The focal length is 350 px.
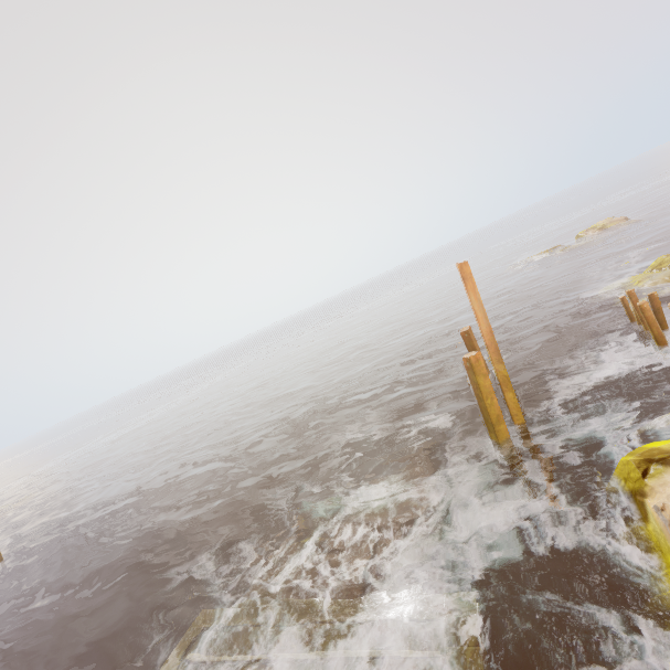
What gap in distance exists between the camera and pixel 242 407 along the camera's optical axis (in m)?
36.8

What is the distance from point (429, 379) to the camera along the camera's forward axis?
20.4m

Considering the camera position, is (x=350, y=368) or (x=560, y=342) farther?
(x=350, y=368)

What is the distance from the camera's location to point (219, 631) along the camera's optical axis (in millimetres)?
8232

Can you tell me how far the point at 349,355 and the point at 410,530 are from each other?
29.4 meters

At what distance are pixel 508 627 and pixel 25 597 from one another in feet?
69.6

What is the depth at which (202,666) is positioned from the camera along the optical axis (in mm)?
7501

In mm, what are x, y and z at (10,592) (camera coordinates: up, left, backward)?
(-12942, 16294, -17717)

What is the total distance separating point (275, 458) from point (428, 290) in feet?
170

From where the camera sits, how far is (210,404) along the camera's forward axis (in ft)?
161

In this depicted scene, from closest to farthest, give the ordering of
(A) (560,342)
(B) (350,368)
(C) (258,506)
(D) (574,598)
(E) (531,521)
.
(D) (574,598) → (E) (531,521) → (C) (258,506) → (A) (560,342) → (B) (350,368)

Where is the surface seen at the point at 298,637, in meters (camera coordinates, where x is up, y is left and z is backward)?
(-6.17, 0.74, -7.17)

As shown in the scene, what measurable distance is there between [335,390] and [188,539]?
1453 cm

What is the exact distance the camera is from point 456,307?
37646 millimetres

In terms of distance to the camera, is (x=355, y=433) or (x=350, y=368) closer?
(x=355, y=433)

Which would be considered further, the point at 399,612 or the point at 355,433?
the point at 355,433

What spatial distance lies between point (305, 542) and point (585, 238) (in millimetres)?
42626

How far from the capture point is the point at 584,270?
28455 mm

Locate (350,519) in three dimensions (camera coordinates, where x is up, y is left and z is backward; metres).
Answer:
(-5.55, -0.46, -10.58)

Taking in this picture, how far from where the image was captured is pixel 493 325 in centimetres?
2513

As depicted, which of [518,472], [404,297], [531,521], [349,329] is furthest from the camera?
[404,297]

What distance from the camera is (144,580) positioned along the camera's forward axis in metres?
13.3

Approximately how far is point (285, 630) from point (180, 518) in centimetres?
1200
